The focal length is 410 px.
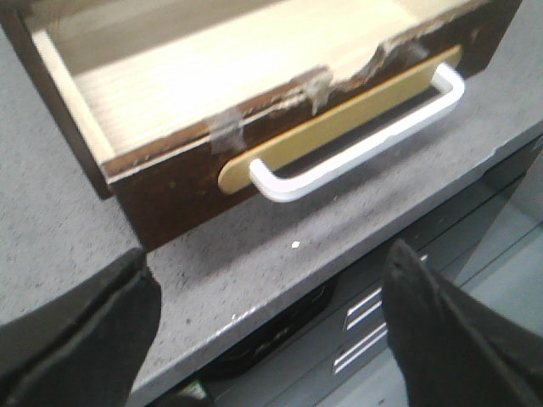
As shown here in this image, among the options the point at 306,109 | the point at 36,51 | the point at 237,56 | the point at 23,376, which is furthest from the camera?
the point at 237,56

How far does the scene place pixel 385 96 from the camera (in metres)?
0.28

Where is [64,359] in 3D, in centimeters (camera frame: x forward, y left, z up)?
(7.0, 3.4, -2.9)

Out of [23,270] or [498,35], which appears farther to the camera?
[23,270]

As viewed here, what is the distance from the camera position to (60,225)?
0.41 m

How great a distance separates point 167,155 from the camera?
0.700 ft

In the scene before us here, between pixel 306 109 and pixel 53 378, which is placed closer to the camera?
pixel 53 378

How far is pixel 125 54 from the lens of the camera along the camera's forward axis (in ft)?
1.24

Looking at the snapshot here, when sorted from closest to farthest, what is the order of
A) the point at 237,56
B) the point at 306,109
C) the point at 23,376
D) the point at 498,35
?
the point at 23,376 < the point at 306,109 < the point at 498,35 < the point at 237,56

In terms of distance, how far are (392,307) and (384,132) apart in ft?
0.57

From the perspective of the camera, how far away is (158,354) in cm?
33.4

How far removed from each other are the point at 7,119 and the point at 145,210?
1.261 feet

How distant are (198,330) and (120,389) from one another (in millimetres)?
263

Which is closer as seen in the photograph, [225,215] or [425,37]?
[425,37]

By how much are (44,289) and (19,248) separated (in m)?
0.06

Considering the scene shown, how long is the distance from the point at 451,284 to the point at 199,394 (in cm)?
41.5

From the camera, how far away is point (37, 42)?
290mm

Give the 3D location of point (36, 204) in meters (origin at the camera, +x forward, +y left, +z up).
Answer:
(0.424, 0.239, -0.020)

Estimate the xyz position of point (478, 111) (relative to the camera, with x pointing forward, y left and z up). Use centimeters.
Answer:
(47.9, -23.6, 8.4)

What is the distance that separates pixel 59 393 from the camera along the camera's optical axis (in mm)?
70

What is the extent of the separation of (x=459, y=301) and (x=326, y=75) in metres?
0.18

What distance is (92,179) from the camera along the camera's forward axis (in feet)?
1.31

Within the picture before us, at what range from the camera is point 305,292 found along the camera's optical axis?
39.3cm
